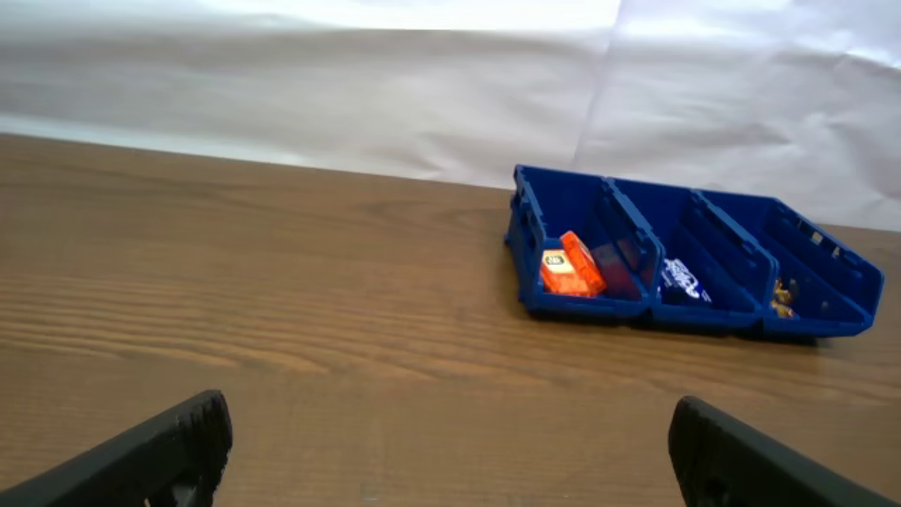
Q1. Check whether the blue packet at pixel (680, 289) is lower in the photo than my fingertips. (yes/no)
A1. No.

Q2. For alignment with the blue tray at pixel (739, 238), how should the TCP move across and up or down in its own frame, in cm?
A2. Right: 24.7 centimetres / down: 9.4 centimetres.

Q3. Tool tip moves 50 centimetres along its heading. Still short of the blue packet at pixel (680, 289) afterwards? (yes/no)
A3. No.

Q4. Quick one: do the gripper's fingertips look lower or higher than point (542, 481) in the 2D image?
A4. Higher.

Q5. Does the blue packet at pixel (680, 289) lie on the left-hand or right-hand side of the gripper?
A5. Right.

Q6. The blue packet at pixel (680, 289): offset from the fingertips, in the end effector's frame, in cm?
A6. Right: 19.4 centimetres / down: 13.3 centimetres / forward: 28.8 centimetres.

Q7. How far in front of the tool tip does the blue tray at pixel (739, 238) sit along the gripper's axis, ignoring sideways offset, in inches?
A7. ~12.3 inches.

